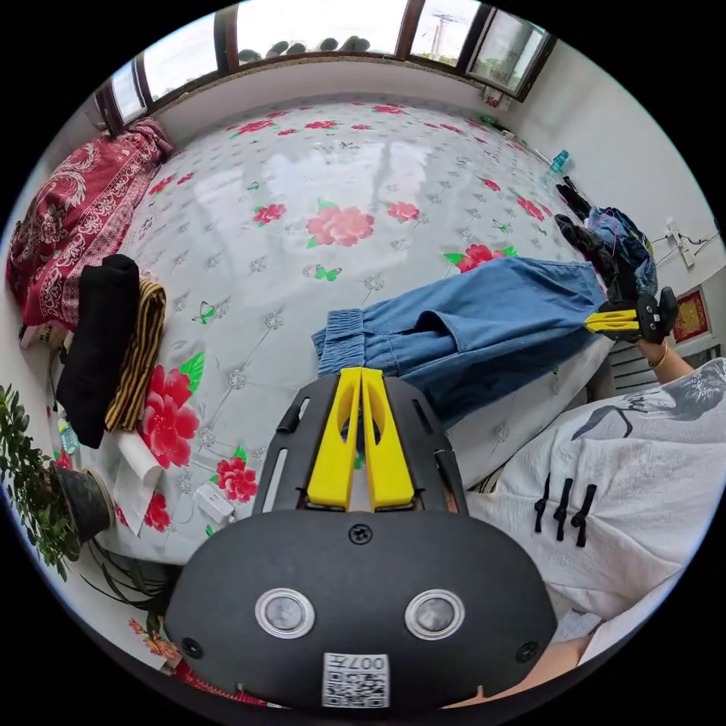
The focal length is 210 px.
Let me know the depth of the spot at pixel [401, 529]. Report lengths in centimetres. Around 4.7 cm.
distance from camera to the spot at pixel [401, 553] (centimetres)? Close to 4.2 cm.
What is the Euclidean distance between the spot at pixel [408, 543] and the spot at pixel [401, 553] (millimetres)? Estimated: 3 mm.
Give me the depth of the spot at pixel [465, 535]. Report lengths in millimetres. Estimated at 45 mm.
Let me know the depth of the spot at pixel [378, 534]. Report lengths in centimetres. Looks like 4.7 cm.
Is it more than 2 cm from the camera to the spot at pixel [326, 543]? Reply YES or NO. YES.
